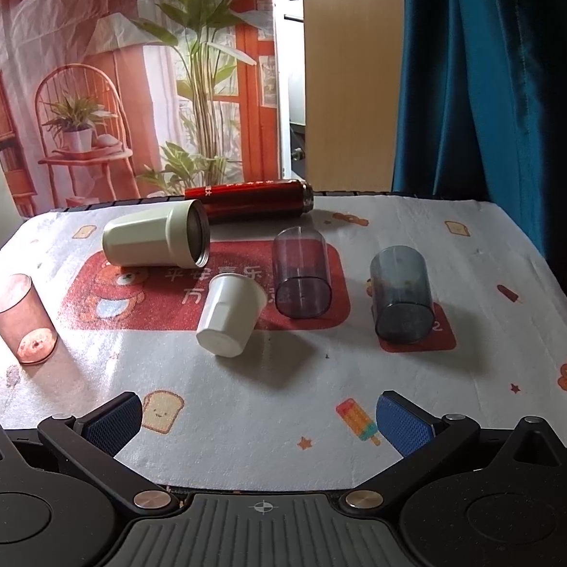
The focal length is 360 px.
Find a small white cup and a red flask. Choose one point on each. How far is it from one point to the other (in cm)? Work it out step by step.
Small white cup: at (230, 314), depth ~ 33.7 cm
Red flask: at (249, 201), depth ~ 52.1 cm
Difference across the image ~ 16.7 cm
Depth difference = 52.1 - 33.7 = 18.4 cm
Straight-line distance = sqrt(difference across the image**2 + depth difference**2) = sqrt(16.7**2 + 18.4**2) = 24.8 cm
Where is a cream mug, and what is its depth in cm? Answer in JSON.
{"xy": [155, 240], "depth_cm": 42.3}
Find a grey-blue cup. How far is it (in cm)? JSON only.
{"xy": [401, 292], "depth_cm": 33.6}
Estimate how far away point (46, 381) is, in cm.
34.0
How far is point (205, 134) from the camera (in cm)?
93.4
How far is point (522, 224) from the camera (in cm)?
49.4
